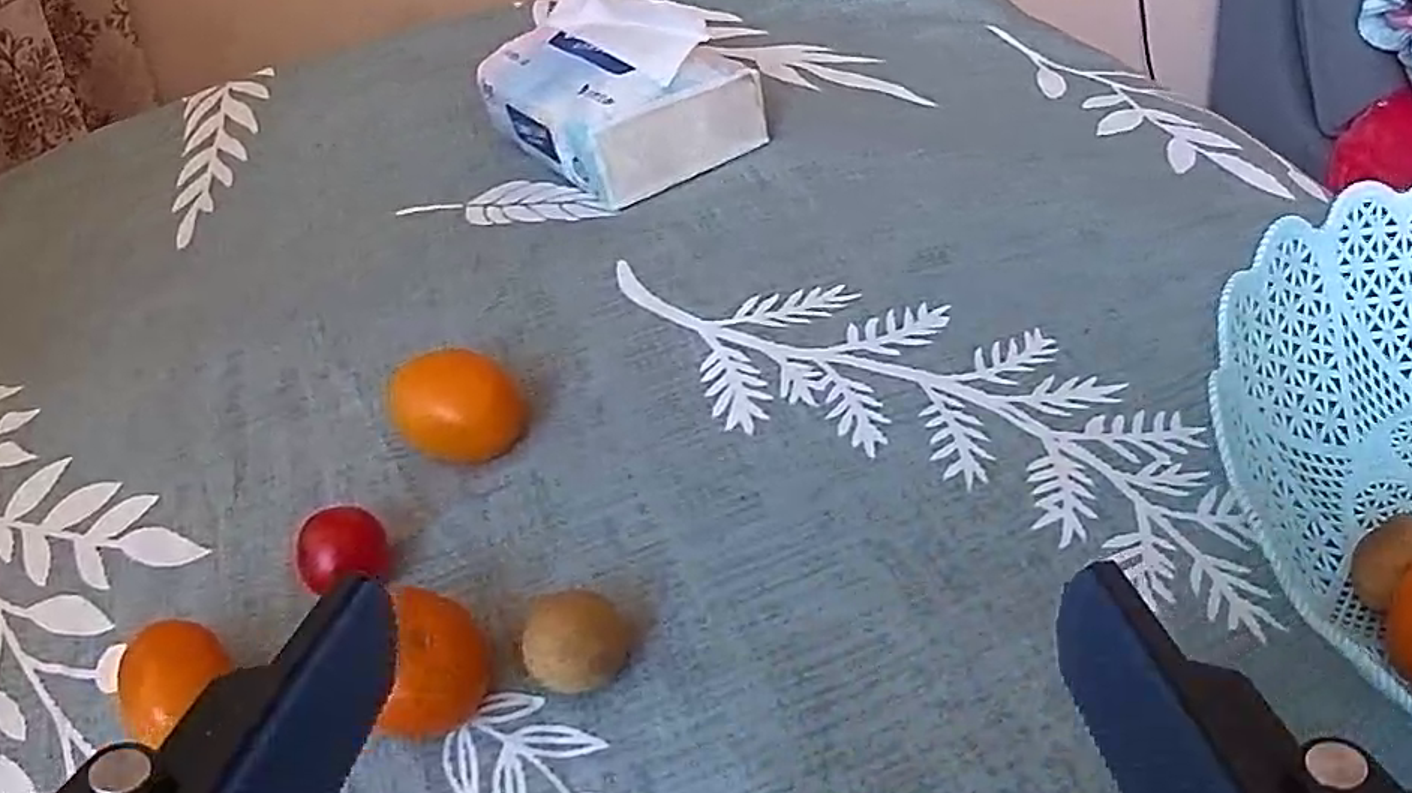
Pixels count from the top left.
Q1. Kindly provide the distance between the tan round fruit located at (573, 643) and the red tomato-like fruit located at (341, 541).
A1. 7.9cm.

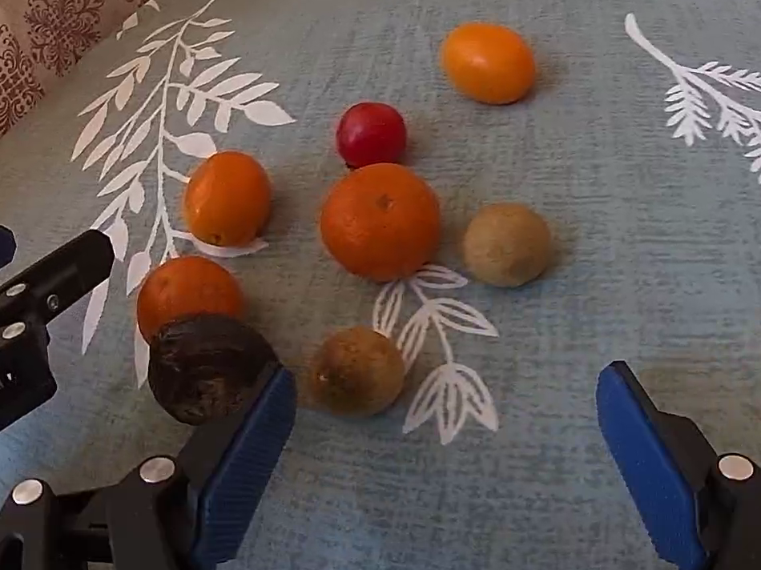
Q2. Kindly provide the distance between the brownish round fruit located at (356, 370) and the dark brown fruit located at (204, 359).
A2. 4.5cm.

